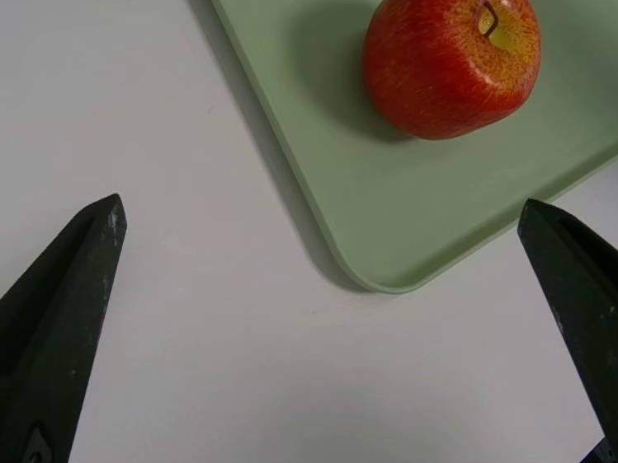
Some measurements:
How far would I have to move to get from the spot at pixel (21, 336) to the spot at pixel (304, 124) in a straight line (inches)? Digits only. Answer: 7.8
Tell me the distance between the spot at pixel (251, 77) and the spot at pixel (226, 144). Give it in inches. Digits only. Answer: 1.3
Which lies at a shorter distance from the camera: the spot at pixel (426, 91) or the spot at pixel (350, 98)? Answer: spot at pixel (426, 91)
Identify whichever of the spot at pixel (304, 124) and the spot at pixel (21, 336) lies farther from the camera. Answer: spot at pixel (304, 124)
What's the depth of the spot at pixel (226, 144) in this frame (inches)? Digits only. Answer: 9.6
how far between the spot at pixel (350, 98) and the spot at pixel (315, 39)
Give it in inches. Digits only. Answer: 1.4
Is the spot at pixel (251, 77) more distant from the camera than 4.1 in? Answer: Yes.
